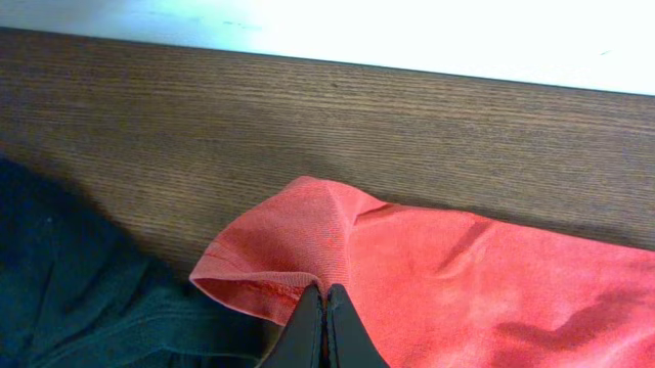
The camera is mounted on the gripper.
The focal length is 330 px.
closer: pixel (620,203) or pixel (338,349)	Pixel (338,349)
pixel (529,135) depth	20.0 centimeters
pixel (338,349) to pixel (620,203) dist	21.6 centimeters
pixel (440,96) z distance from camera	20.4 centimeters
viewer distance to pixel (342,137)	19.9 centimeters
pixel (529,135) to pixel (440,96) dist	5.8 centimeters
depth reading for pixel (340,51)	20.2 centimeters
